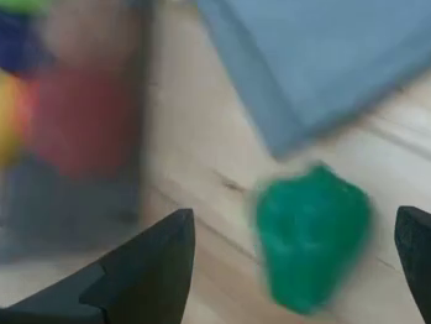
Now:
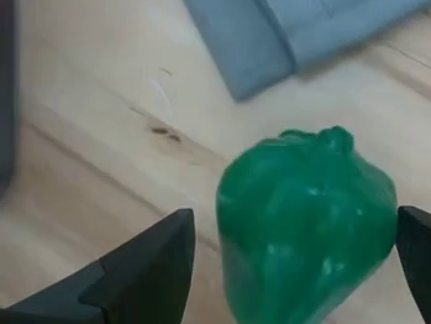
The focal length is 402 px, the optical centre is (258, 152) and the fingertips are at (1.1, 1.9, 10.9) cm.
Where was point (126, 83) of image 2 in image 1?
[210, 157]
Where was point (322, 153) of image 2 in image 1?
[309, 181]
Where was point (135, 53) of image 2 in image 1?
[216, 138]
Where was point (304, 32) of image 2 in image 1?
[310, 110]
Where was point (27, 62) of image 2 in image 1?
[156, 150]
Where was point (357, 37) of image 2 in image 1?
[347, 110]
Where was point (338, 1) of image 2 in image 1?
[331, 88]
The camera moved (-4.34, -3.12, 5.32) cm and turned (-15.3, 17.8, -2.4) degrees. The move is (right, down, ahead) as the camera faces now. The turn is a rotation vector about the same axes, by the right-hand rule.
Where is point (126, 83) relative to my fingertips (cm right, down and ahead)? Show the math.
Same point in image 1: (210, 157)
Lens distortion: small
Corrected for the turn = (210, 157) rotated by (15.3, -17.8, 2.4) degrees = (71, 36)
Parallax in x = 71 - 126 = -55 px
Pixels from centre = 71 - 258 = -187 px
Depth = (focal length · move right - pixels from centre · move ahead) / parallax = (402 · (-4.34) - (-187) · 5.32) / (-55) = (-1744.68 - (-994.84)) / (-55) = -749.84 / (-55) = 13.6 cm
Right of the camera = (x - centre x) · depth / focal length = (126 - 258) · 13.6 / 402 = -4.5 cm
Down from the camera = (y - centre y) · depth / focal length = (83 - 152) · 13.6 / 402 = -2.3 cm
Offset = (right, down, depth) - fingertips = (-4.5, -2.3, 13.6) - (1.1, 1.9, 10.9) = (-5.6, -4.2, 2.7) cm
Would closing now pinch that exact spot? no
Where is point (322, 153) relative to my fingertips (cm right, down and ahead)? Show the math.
Same point in image 1: (309, 181)
Lens distortion: small
Corrected for the turn = (309, 181) rotated by (15.3, -17.8, 2.4) degrees = (183, 71)
Parallax in x = 183 - 322 = -139 px
Pixels from centre = 183 - 258 = -75 px
Depth = (focal length · move right - pixels from centre · move ahead) / parallax = (402 · (-4.34) - (-75) · 5.32) / (-139) = (-1744.68 - (-399)) / (-139) = -1345.68 / (-139) = 9.7 cm
Right of the camera = (x - centre x) · depth / focal length = (322 - 258) · 9.7 / 402 = 1.5 cm
Down from the camera = (y - centre y) · depth / focal length = (153 - 152) · 9.7 / 402 = 0.0 cm
Offset = (right, down, depth) - fingertips = (1.5, 0.0, 9.7) - (1.1, 1.9, 10.9) = (0.4, -1.9, -1.2) cm
Would closing now pinch that exact spot? no
